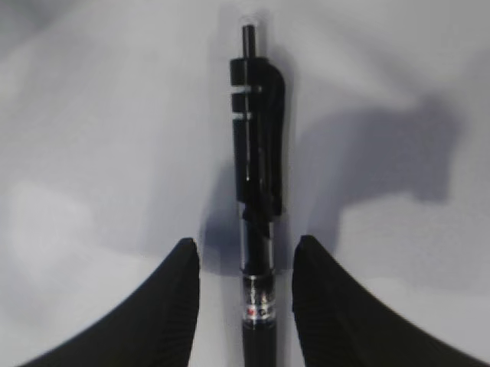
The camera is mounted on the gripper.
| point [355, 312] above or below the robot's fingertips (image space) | below |
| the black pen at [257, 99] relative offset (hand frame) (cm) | 0.4 to the right; 4.7 up; 0.6 forward |
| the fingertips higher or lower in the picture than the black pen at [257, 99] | lower |
